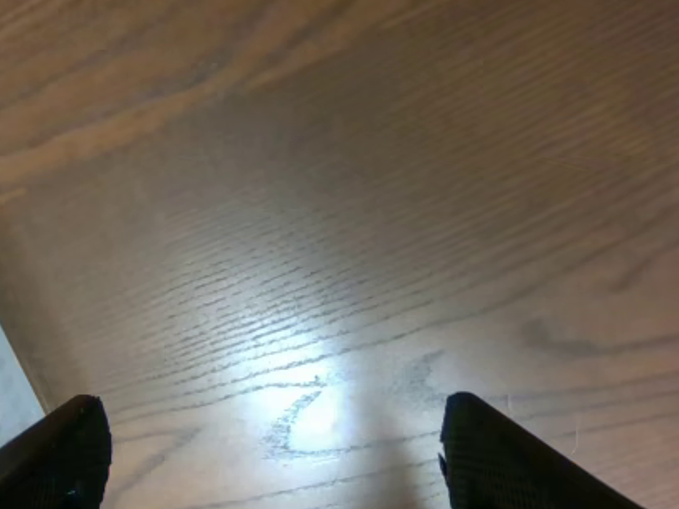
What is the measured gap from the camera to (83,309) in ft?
1.025

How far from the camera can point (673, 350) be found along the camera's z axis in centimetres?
33.1

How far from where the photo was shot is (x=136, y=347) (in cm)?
32.2

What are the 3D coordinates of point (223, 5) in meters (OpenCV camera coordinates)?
(-0.059, -0.126, 0.262)

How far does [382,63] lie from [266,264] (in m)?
0.125

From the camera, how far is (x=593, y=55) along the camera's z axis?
0.278m

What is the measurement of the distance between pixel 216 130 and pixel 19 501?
0.798 ft

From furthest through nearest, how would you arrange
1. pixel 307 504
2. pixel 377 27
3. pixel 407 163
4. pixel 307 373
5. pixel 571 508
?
pixel 307 504, pixel 307 373, pixel 407 163, pixel 377 27, pixel 571 508

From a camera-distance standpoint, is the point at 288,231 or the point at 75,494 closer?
the point at 75,494

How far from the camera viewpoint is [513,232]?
0.306 m

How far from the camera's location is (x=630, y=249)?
31.1cm

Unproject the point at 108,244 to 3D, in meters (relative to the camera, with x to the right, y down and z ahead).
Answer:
(-0.135, -0.006, 0.300)

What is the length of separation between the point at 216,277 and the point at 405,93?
0.145m

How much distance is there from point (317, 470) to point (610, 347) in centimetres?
19.0

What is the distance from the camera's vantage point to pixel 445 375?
33.3cm

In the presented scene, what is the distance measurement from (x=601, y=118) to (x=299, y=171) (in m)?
0.154

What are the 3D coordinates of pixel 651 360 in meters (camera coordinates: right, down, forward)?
(0.175, 0.060, 0.333)

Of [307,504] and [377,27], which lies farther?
[307,504]

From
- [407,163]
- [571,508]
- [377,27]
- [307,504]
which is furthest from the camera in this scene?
[307,504]

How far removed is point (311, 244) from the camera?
0.304m

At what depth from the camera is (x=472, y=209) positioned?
301 millimetres

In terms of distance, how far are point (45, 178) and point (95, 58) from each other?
74 mm

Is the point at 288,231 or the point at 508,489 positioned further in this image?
the point at 288,231
